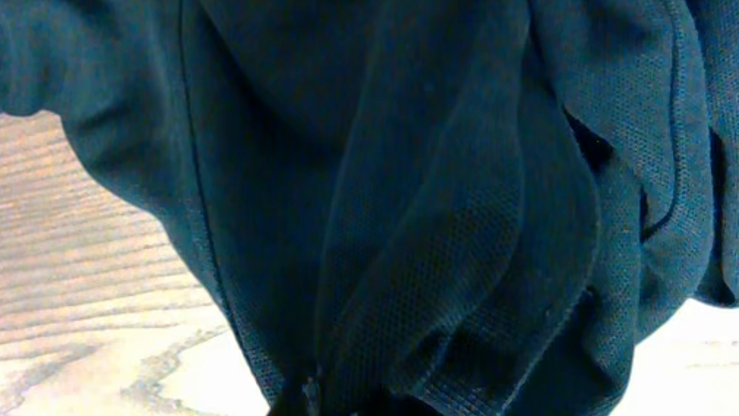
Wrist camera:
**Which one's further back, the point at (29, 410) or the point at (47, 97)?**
the point at (29, 410)

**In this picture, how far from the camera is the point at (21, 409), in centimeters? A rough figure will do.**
24 centimeters

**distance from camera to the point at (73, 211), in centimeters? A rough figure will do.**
20 centimeters

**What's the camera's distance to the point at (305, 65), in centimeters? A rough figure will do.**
16 centimeters

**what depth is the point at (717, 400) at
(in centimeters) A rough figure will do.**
25 centimeters

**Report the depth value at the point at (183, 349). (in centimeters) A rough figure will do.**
23 centimeters

